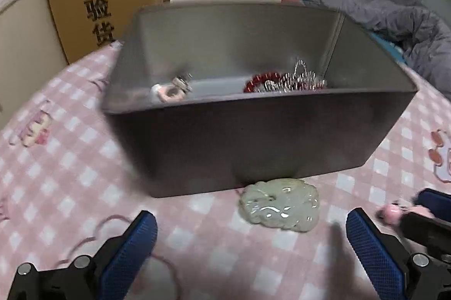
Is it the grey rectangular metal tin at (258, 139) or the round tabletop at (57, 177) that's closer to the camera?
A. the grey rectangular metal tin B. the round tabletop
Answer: A.
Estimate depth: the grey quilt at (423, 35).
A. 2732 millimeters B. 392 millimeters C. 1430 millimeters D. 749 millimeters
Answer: D.
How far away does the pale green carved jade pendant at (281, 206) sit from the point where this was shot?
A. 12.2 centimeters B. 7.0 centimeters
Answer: A.
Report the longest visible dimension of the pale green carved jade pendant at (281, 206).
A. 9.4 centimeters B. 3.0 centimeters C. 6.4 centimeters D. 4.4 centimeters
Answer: D.
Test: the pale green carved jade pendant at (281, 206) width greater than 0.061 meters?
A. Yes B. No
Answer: B.
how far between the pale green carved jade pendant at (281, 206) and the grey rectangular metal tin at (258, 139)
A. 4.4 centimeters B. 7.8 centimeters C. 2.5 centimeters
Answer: A.
